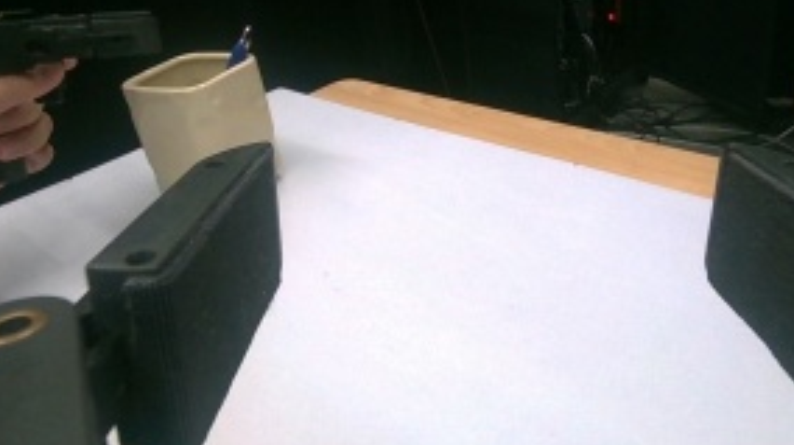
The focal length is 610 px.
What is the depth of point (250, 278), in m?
0.087
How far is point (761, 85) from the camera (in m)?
1.710
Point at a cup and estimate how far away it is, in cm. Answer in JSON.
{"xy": [194, 99], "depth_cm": 43.5}
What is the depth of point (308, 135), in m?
0.616
